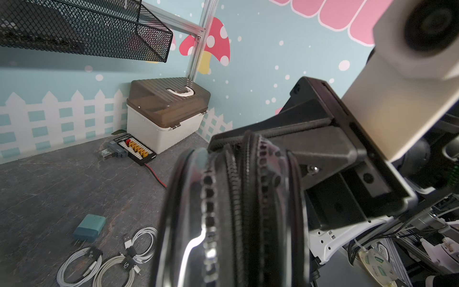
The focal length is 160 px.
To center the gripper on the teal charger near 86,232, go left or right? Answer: left
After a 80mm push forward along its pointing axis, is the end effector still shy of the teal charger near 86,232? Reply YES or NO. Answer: YES
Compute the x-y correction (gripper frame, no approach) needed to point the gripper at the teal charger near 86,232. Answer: 318mm to the left, 242mm down
